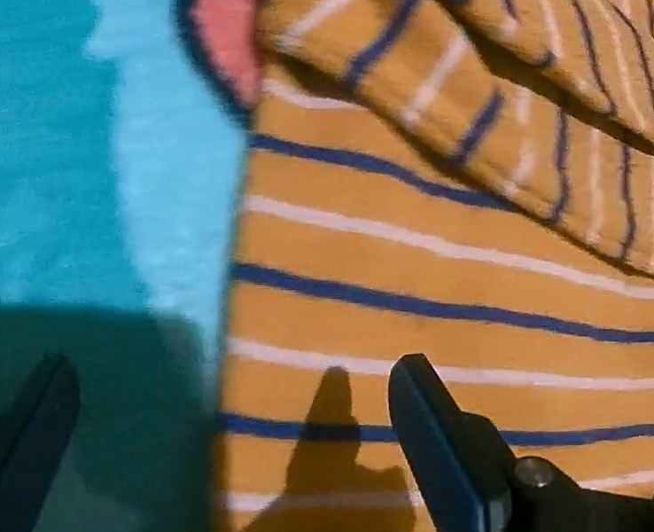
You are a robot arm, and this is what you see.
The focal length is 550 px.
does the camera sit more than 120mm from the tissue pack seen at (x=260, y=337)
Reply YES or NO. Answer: Not in frame
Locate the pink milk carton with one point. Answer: Not in this picture
Depth of the point at (x=173, y=24) from the viewer? Roughly is fine. Answer: Approximately 173mm
Work out how far the point at (x=516, y=399) is from the camera's viewpoint. Roughly is fine. Answer: Approximately 181mm
